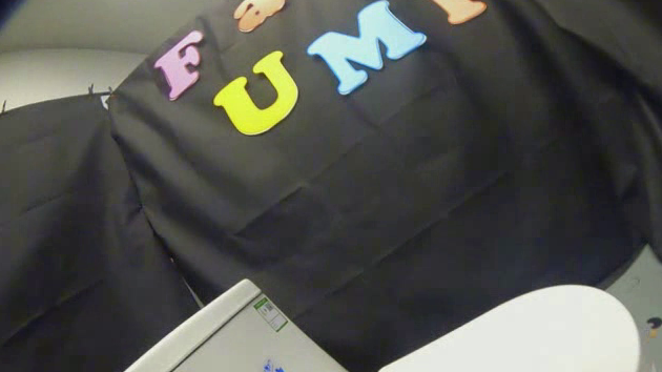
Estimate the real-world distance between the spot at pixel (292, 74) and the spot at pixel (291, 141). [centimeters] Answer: It comes to 31.7 centimeters.
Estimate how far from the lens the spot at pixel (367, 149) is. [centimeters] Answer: Its depth is about 116.4 centimeters.
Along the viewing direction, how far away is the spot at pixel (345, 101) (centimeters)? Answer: Roughly 120.9 centimeters.
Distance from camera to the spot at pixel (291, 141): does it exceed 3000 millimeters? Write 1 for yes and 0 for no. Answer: 0
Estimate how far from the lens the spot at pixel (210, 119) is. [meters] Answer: It's 1.345 meters away.
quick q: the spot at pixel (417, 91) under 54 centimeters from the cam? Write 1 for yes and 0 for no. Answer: 0
